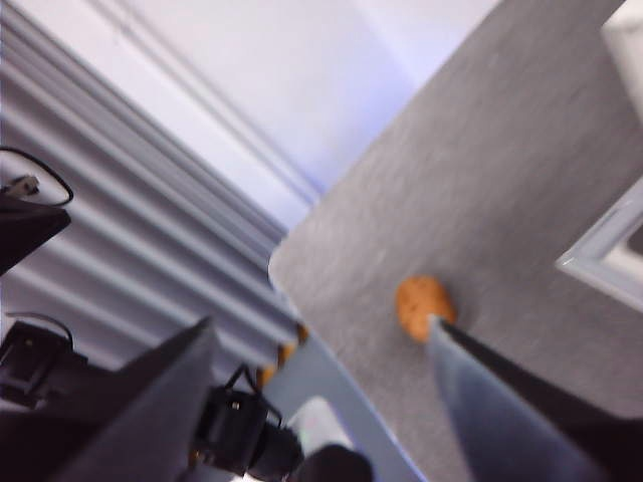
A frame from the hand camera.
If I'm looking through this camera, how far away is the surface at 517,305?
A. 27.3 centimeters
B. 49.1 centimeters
B

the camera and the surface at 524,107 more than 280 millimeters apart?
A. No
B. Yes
B

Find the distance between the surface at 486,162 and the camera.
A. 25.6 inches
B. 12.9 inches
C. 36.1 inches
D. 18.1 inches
A

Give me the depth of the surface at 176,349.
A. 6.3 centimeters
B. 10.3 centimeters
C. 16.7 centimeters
B

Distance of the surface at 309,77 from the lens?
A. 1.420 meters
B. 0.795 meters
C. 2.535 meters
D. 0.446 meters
A

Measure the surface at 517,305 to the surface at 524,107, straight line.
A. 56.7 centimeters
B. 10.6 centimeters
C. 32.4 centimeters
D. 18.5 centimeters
C

